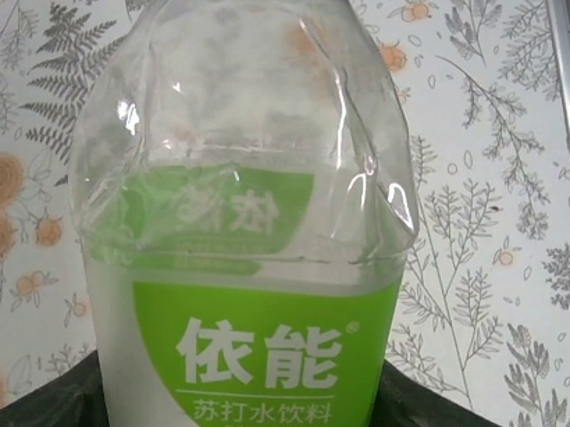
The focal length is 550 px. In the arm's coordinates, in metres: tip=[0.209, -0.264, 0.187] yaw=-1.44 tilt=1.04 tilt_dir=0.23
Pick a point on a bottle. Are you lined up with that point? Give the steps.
Bottle: pixel (245, 220)
Spot straight below the gripper: (239, 345)
Offset right in the picture ~ 0.012 m
Offset up in the picture ~ 0.017 m
Picture right, in the arm's axes = (cos(yaw), sin(yaw)) = (cos(-1.44), sin(-1.44)) = (0.130, -0.991)
Picture up, in the arm's axes = (-sin(yaw), cos(yaw)) = (0.991, 0.130)
Move = offset right * picture right + offset up * picture up = 0.012 * (0.130, -0.991) + 0.017 * (0.991, 0.130) = (0.018, -0.010) m
Goal = tip + move = (0.209, -0.264) + (0.018, -0.010) = (0.227, -0.274) m
Distance to move = sqrt(0.018**2 + (-0.010)**2) = 0.021 m
Lined up (within 0.02 m)? 0.021 >= 0.02, so no
